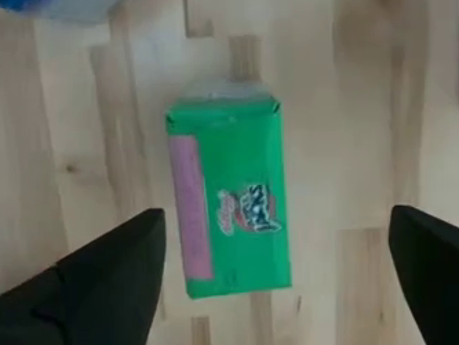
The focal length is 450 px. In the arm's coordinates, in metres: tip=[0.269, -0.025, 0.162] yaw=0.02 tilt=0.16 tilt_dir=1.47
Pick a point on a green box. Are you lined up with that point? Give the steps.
Green box: pixel (225, 123)
Spot straight below the gripper: (273, 181)
Offset right in the picture ≈ -0.017 m
Offset up in the picture ≈ 0.021 m
Picture right, in the arm's axes = (cos(yaw), sin(yaw)) = (cos(0.02), sin(0.02)) = (1.000, 0.020)
Picture up, in the arm's axes = (-sin(yaw), cos(yaw)) = (-0.020, 1.000)
Move = offset right * picture right + offset up * picture up = -0.017 * (1.000, 0.020) + 0.021 * (-0.020, 1.000) = (-0.017, 0.021) m
Goal = tip + move = (0.269, -0.025) + (-0.017, 0.021) = (0.252, -0.004) m
Distance to move = sqrt((-0.017)^2 + 0.021^2) = 0.027 m
Lined up (within 0.02 m)? 0.027 >= 0.02, so no
